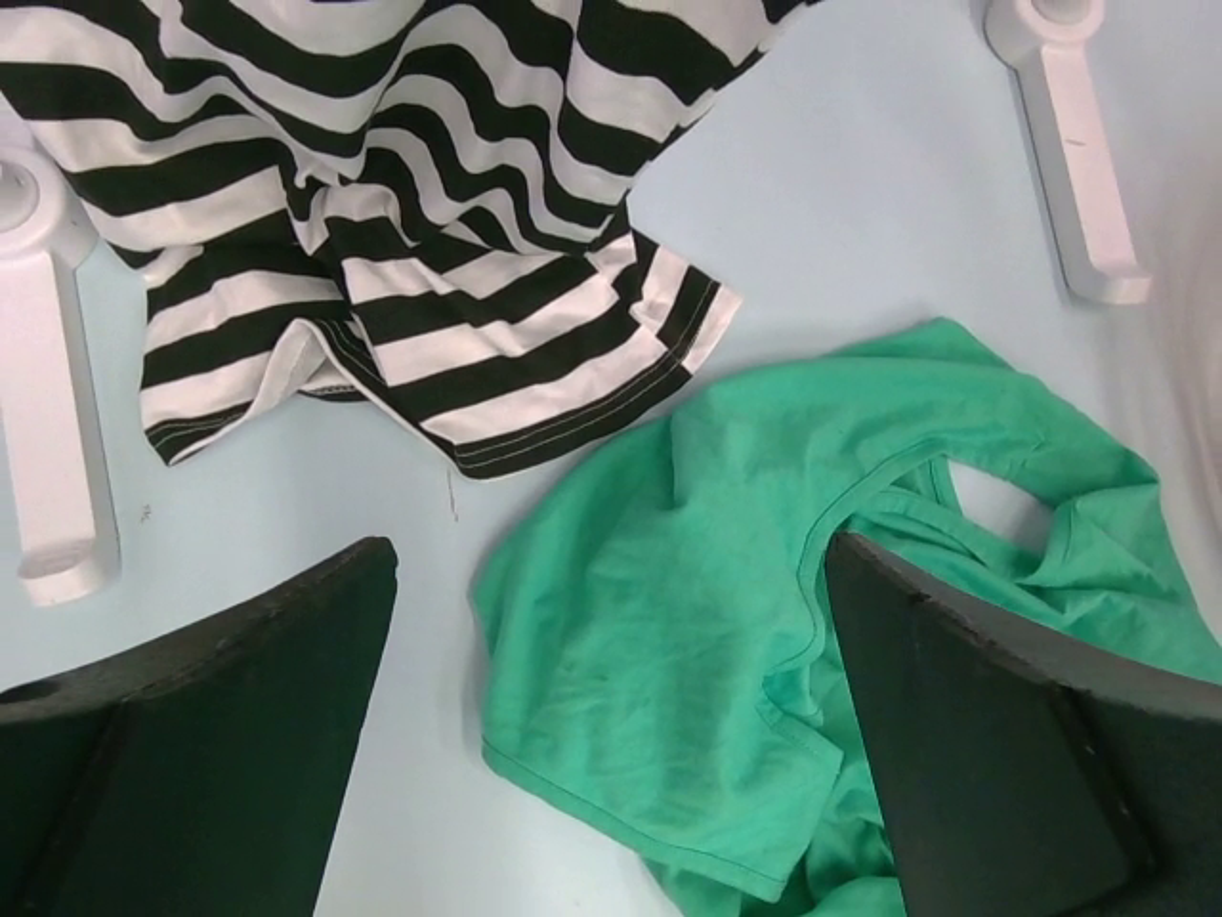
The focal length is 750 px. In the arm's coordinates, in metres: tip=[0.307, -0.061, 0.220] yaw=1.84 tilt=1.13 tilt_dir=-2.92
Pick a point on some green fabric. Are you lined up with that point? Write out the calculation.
Green fabric: at (669, 702)
Where the gripper would land if lowered straight down: (574, 606)
Offset right in the image: about 0.039 m
Offset up in the image: about -0.039 m
Image right, in the arm's axes = (cos(yaw), sin(yaw)) = (cos(1.84), sin(1.84)) = (-0.266, 0.964)
Image up, in the arm's axes = (-sin(yaw), cos(yaw)) = (-0.964, -0.266)
Move = offset right * image right + offset up * image up = 0.039 * (-0.266, 0.964) + (-0.039) * (-0.964, -0.266) = (0.027, 0.048) m
New position = tip + move = (0.307, -0.061) + (0.027, 0.048) = (0.334, -0.013) m
Distance to move = sqrt(0.027^2 + 0.048^2) = 0.055 m
Lined up (within 0.02 m)? 0.055 >= 0.02, so no
